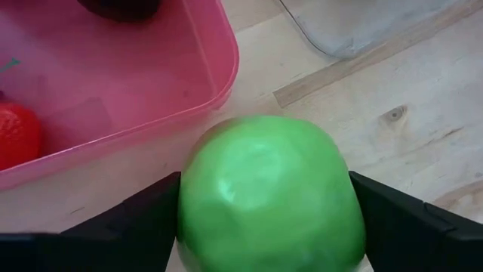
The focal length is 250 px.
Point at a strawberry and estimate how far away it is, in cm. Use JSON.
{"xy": [19, 121], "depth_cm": 12.4}
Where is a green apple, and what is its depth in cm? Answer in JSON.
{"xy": [270, 219], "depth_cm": 7.3}
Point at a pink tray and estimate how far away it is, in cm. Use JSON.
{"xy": [115, 80], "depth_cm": 14.6}
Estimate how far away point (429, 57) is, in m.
0.163
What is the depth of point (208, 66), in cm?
15.1
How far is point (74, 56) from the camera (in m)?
0.145
